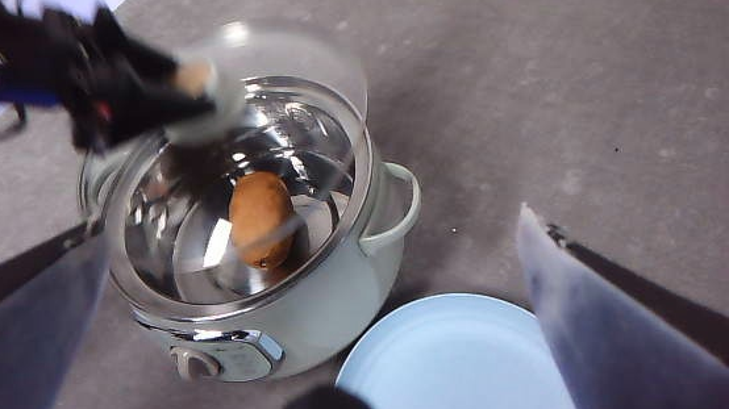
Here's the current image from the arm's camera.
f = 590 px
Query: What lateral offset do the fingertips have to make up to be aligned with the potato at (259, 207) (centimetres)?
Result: 4.8 cm to the left
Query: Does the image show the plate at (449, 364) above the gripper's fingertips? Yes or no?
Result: No
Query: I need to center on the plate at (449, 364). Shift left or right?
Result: Right
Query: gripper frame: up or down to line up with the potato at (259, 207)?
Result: Down
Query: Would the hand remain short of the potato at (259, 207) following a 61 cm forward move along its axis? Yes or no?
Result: No
